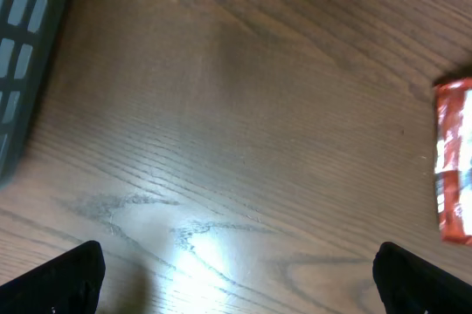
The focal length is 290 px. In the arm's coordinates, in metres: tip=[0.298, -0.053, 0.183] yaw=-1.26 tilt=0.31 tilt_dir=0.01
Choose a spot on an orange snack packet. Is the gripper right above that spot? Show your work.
Orange snack packet: pixel (466, 96)
Where the gripper would land: (218, 160)
Gap right in the image ≈ 0.240 m
Gap up in the image ≈ 0.067 m
Image right, in the arm's axes = (cos(yaw), sin(yaw)) = (cos(-1.26), sin(-1.26)) = (0.306, -0.952)
Image up, in the arm's axes = (-sin(yaw), cos(yaw)) = (0.952, 0.306)
Move = gap right * image right + gap up * image up = 0.240 * (0.306, -0.952) + 0.067 * (0.952, 0.306) = (0.137, -0.208) m
Goal = tip + move = (0.298, -0.053) + (0.137, -0.208) = (0.435, -0.261) m
Distance to move = sqrt(0.137^2 + (-0.208)^2) = 0.249 m
Lined up (within 0.02 m)? 0.249 >= 0.02, so no
